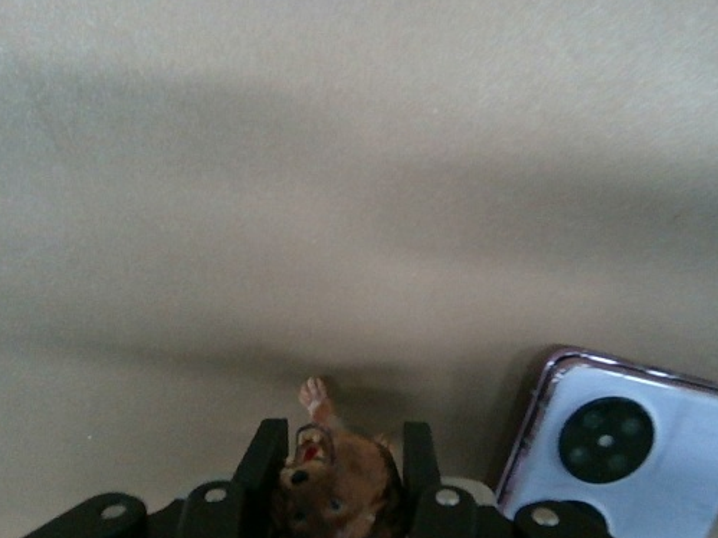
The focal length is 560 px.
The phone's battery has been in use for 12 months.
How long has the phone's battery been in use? The phone's battery has been in use for 12 months.
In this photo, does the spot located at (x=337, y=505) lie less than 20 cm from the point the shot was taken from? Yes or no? yes
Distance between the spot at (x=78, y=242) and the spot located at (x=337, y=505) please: approx. 11.3 cm
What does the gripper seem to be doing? It seems to be gripping a small brown animal figurine.
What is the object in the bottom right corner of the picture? It is a pale, silvery phone with a round black camera area on its back.
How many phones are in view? One phone.
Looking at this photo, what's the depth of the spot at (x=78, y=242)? approx. 17.2 cm
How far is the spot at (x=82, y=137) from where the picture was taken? approx. 16.4 cm
